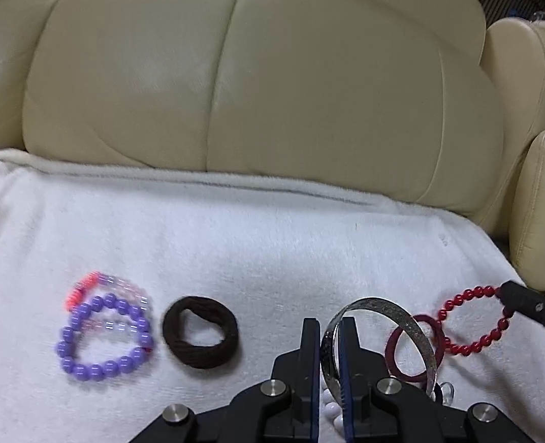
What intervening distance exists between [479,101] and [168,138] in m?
0.437

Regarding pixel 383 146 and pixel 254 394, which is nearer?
pixel 254 394

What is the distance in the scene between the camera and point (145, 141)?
274mm

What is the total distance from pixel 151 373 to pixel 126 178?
191 mm

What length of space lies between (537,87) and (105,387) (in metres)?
0.706

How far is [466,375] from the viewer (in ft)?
0.614

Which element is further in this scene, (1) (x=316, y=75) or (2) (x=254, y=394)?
(1) (x=316, y=75)

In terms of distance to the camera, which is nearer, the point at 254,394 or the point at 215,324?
the point at 254,394

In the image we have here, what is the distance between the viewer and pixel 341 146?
31.4 centimetres

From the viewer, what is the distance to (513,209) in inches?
17.10

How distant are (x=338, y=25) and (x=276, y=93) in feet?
0.371

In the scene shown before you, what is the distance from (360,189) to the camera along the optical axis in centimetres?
34.2

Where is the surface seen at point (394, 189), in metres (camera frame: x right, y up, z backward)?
(0.145, 0.040, -0.353)

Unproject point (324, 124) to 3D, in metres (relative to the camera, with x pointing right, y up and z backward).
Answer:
(0.050, 0.098, -0.302)

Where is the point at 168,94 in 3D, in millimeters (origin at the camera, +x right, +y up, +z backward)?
(-100, 118, -264)

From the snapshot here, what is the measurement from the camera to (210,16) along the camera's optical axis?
0.846 feet

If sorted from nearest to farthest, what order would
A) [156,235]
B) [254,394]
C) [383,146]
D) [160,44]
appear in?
1. [254,394]
2. [156,235]
3. [160,44]
4. [383,146]

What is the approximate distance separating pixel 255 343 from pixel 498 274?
318 mm

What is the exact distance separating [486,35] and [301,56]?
0.525 meters

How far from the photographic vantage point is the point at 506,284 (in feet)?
0.574

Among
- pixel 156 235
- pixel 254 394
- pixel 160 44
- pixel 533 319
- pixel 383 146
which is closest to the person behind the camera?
pixel 254 394

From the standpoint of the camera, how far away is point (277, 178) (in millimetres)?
313

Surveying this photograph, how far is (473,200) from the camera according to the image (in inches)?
16.87
